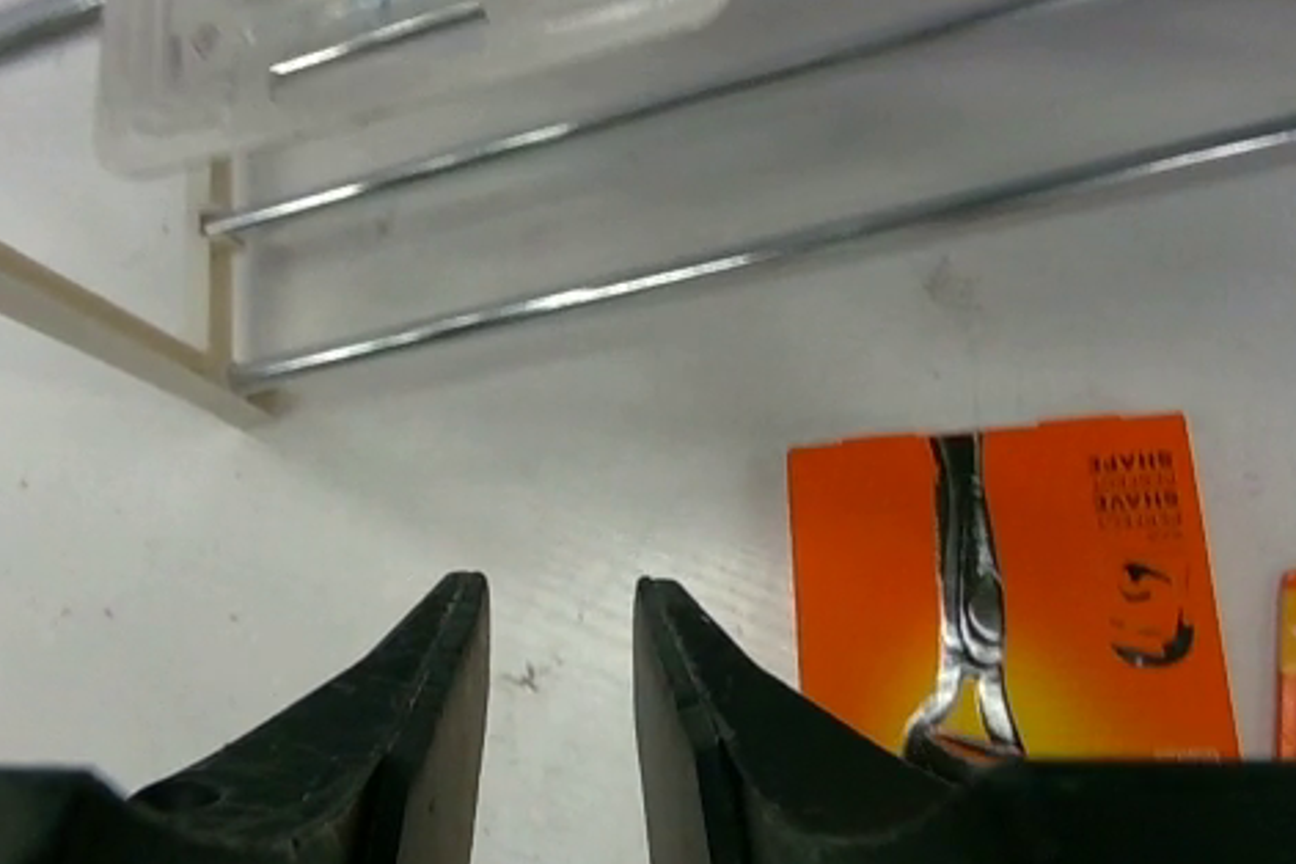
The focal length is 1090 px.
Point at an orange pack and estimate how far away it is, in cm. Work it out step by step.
Pixel: (1002, 587)
Edge pixels: (799, 610), (1211, 584)
Apparent size = √((1211 − 799)² + (610 − 584)²) = 413 px
Actual size ≈ 9.7 cm
Depth = focal length × actual size ÷ apparent size = 1090 × 9.7 ÷ 413 = 25.6 cm
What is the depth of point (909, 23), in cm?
34.4
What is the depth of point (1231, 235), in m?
0.297
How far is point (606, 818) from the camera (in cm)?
30.9
